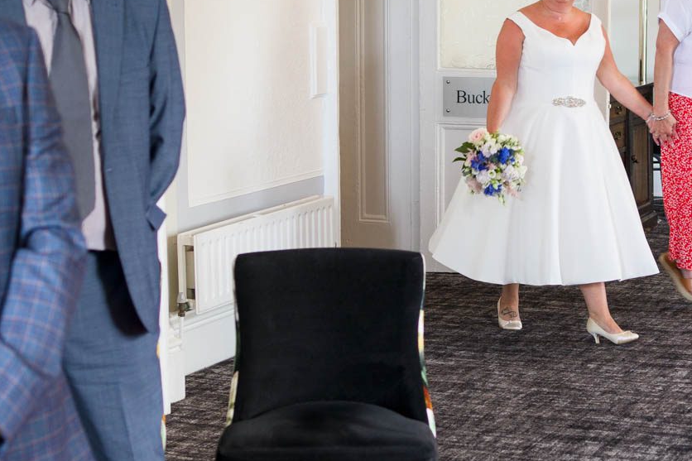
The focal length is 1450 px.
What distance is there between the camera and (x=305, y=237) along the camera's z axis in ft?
20.4

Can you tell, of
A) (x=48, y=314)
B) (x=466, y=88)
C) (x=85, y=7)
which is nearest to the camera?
(x=48, y=314)

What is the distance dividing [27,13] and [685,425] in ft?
9.43

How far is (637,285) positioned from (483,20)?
1497 mm

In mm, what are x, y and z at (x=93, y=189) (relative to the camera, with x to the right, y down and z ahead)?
(-465, -75, 2717)

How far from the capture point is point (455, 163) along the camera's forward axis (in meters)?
6.11

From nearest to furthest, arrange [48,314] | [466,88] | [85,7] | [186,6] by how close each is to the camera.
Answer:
1. [48,314]
2. [85,7]
3. [186,6]
4. [466,88]

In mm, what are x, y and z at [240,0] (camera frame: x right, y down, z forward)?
(-419, -918, 5809)

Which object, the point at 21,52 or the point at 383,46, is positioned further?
the point at 383,46

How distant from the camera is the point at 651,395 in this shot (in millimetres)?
5146

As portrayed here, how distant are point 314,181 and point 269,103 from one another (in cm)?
54

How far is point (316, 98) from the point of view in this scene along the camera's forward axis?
642 cm

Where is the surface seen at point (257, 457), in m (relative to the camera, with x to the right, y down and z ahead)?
(-0.19, 0.49, 3.14)

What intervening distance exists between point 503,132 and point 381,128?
1.72 m

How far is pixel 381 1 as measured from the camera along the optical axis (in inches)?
286

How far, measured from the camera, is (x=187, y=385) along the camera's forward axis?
215 inches

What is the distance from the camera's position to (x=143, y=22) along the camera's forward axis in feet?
9.31

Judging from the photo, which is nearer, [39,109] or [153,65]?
[39,109]

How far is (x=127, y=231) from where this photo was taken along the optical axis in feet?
9.00

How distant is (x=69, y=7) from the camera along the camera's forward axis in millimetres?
2750

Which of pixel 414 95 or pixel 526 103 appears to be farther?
pixel 414 95

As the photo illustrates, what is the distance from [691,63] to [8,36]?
450cm

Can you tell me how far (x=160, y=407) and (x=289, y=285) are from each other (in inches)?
22.3
